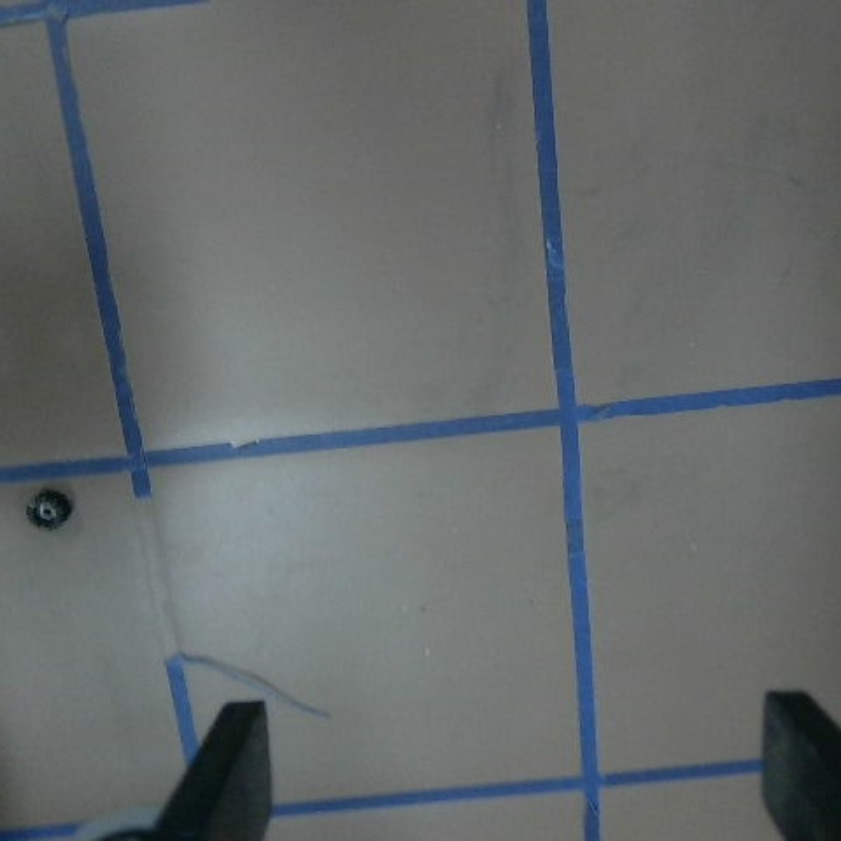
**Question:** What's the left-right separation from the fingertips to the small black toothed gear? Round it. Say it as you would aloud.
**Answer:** nine inches left

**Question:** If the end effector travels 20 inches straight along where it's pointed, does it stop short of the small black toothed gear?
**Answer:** no

